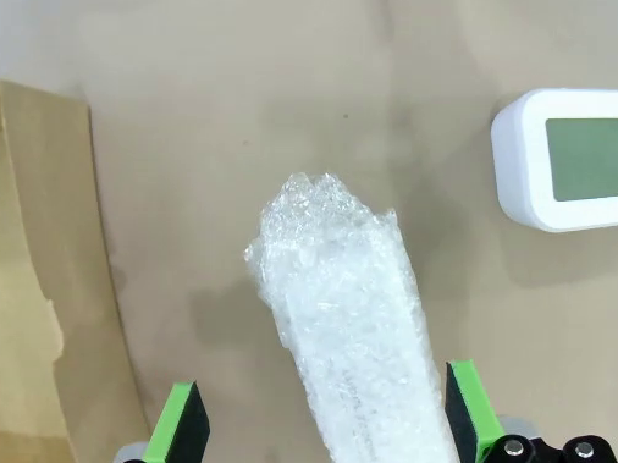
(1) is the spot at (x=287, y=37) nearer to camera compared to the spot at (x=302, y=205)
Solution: no
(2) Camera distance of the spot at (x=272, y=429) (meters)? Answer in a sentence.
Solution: The camera is 0.259 m from the spot at (x=272, y=429).
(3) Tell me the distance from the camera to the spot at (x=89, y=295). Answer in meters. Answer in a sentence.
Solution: Its depth is about 0.226 m.
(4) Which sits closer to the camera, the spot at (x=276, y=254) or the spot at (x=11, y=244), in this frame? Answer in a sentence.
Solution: The spot at (x=276, y=254) is nearer the lens.
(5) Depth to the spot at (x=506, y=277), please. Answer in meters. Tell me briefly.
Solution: 0.242 m, roughly.
